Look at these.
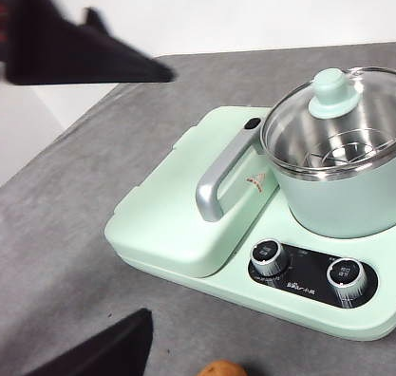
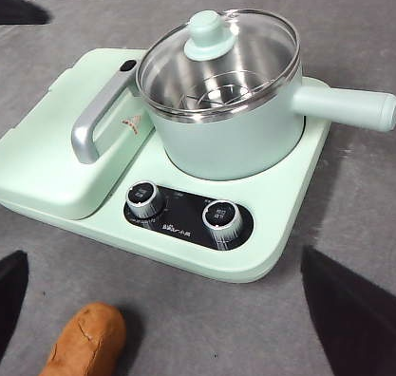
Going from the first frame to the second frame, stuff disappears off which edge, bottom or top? top
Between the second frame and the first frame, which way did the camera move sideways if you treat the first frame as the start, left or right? right
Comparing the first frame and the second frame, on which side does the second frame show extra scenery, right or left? right
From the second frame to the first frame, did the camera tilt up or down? up
